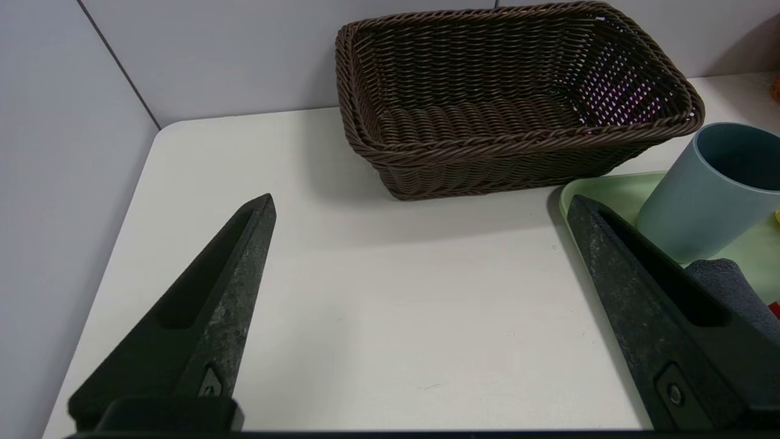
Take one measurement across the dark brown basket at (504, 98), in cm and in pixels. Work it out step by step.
Actual size ≈ 29.5 cm
Edges: (341, 112), (688, 82)
Apparent size = √((688 − 341)² + (112 − 82)²) = 348 px
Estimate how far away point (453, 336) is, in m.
0.309
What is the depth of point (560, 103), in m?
0.458
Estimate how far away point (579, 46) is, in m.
0.430
